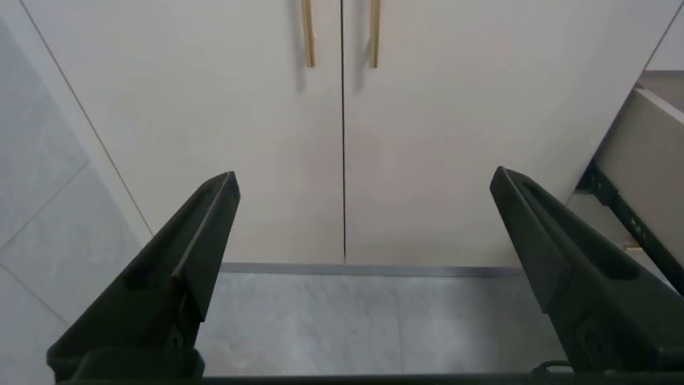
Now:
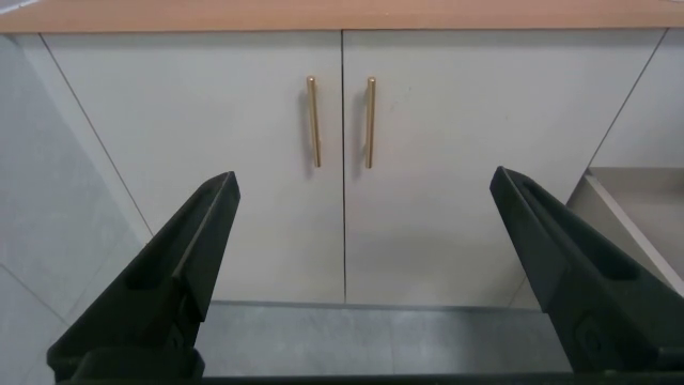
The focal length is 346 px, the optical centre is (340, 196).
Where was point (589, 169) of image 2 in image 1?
[639, 82]
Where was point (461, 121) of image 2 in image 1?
[487, 5]
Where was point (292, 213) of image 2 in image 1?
[282, 140]
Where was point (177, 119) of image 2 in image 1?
[138, 2]
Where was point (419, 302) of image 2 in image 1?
[429, 262]
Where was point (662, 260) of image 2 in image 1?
out of view
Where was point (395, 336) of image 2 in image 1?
[402, 304]
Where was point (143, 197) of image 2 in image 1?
[104, 118]
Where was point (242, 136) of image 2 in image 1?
[218, 27]
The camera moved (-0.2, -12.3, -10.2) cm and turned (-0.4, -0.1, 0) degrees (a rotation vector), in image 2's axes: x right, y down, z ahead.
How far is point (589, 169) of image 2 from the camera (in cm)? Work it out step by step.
Same point in image 1: (639, 82)
Lens distortion: too large to triangulate
Depth ≈ 57.6 cm
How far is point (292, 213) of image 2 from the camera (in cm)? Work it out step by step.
Same point in image 1: (282, 140)
Lens distortion: small
Without the rotation = (282, 140) rotated by (0.4, 0.1, 0) degrees = (283, 138)
Parallax in y = 138 - 213 = -75 px
Pixels from centre = 138 - 196 = -58 px
Depth = (focal length · move down - pixels from centre · move ahead) / parallax = (346 · (-12.3) - (-58) · (-10.2)) / (-75) = (-4255.8 - 591.6) / (-75) = -4847.4 / (-75) = 64.6 cm
